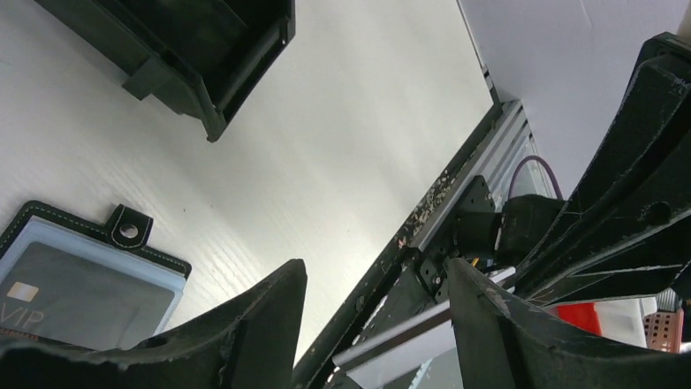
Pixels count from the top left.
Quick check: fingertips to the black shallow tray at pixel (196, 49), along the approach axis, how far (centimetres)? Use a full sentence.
The axial distance from the jaws to the black shallow tray at pixel (196, 49) is 19.8 centimetres.
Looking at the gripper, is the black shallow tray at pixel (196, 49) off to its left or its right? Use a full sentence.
To reach the black shallow tray at pixel (196, 49), the hand has to go left.
